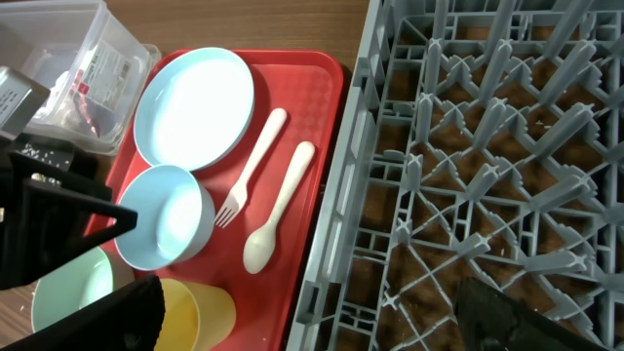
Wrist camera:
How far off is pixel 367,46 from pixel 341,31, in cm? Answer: 15.7 centimetres.
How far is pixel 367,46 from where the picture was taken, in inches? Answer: 10.7 inches.
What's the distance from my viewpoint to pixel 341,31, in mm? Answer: 409 millimetres.
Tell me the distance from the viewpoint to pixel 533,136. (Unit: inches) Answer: 11.7 inches.
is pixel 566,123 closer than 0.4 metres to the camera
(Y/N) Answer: Y.
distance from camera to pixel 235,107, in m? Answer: 0.418 metres.
